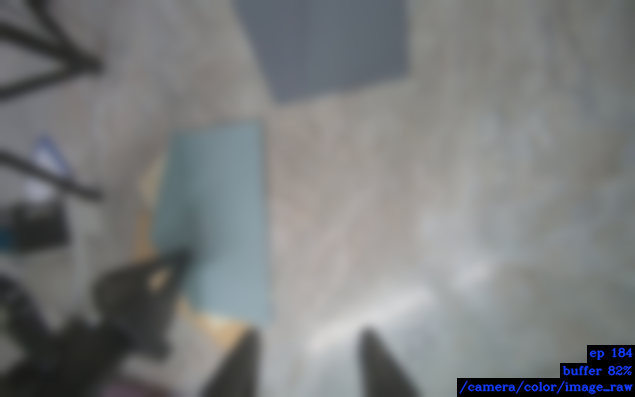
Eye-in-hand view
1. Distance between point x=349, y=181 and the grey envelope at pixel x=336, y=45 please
12 cm
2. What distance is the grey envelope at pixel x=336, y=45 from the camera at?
21 cm
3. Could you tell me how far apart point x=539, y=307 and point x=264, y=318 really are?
26 cm
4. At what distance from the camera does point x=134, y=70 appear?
30 cm
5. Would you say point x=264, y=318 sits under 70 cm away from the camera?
Yep
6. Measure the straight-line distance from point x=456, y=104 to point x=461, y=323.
18 cm
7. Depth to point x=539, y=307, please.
18 cm
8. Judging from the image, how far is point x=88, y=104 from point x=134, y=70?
11 cm
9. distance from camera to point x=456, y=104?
18 cm
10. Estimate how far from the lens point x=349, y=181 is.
22 cm
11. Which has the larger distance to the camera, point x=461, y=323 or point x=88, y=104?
Point x=88, y=104
